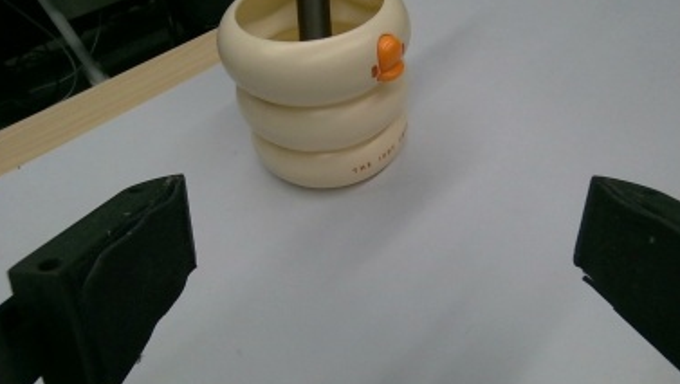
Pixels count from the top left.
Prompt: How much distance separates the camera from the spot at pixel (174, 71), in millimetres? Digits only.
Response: 392

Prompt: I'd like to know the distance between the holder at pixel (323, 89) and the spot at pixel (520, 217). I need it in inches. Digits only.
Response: 5.2

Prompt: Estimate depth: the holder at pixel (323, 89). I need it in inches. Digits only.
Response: 7.3

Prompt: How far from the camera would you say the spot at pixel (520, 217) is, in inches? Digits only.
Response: 8.7

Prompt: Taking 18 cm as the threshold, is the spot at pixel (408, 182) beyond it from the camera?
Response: Yep

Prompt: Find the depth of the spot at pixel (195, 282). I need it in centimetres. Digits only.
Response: 21.6

